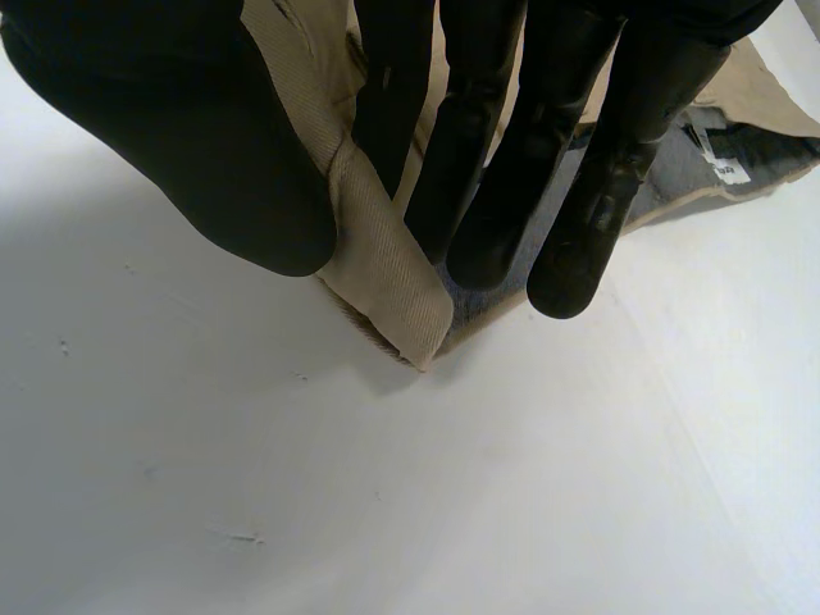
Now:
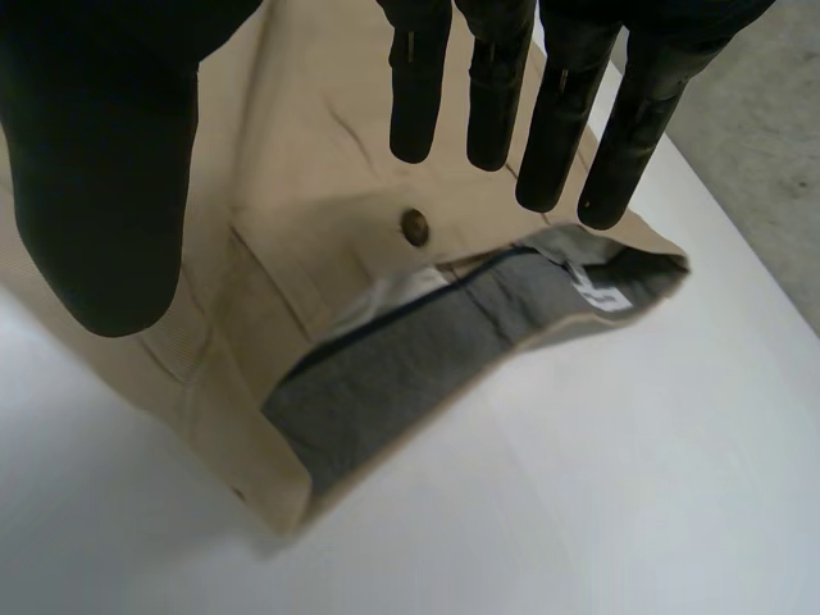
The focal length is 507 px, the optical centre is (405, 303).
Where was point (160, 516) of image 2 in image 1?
[275, 321]
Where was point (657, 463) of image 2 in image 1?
[756, 314]
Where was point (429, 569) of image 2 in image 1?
[540, 394]
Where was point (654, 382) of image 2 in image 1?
[755, 234]
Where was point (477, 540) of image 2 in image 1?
[584, 371]
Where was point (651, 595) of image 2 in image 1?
[746, 437]
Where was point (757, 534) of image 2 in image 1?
out of view
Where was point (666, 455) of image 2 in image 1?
[765, 308]
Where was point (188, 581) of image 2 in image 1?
[310, 385]
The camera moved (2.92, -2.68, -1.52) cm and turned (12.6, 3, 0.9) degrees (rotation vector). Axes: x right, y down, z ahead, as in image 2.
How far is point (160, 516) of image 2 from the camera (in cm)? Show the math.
In image 1: (275, 321)
Lens distortion: small
Corrected for the turn = (275, 321) rotated by (-12.6, -3, -0.9) degrees = (243, 439)
Shift in x = 243 − 160 = 83 px
Pixels from centre = 243 − 405 = -162 px
Depth = (focal length × move right − pixels from centre × move ahead) / shift = (507 × 2.92 − (-162) × (-1.52)) / 83 = (1480.44 − 246.24) / 83 = 1234.2 / 83 = 14.9 cm
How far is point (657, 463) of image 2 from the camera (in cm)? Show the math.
In image 1: (756, 314)
Lens distortion: small
Corrected for the turn = (756, 314) rotated by (-12.6, -3, -0.9) degrees = (728, 420)
Shift in x = 728 − 657 = 71 px
Pixels from centre = 728 − 405 = 323 px
Depth = (focal length × move right − pixels from centre × move ahead) / shift = (507 × 2.92 − 323 × (-1.52)) / 71 = (1480.44 − (-490.96)) / 71 = 1971.4 / 71 = 27.8 cm
